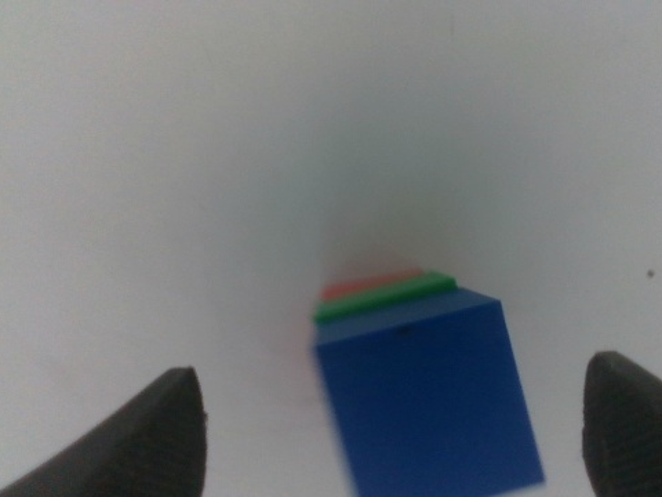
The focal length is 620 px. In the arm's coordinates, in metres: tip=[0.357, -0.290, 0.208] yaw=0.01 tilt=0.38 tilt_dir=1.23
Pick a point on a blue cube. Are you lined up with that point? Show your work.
Blue cube: pixel (415, 358)
Spot straight below the gripper: (368, 356)
Gap right in the picture ≈ 0.013 m
Gap up in the picture ≈ -0.001 m
Picture right, in the arm's axes = (cos(yaw), sin(yaw)) = (cos(0.01), sin(0.01)) = (1.000, 0.010)
Picture up, in the arm's axes = (-sin(yaw), cos(yaw)) = (-0.010, 1.000)
Move = gap right × picture right + gap up × picture up = 0.013 × (1.000, 0.010) + (-0.001) × (-0.010, 1.000) = (0.013, -0.001) m
New position = tip + move = (0.357, -0.290) + (0.013, -0.001) = (0.370, -0.291) m
Distance to move = √(0.013² + (-0.001)²) = 0.013 m
Lined up (within 0.02 m)? 0.013 < 0.02, so yes
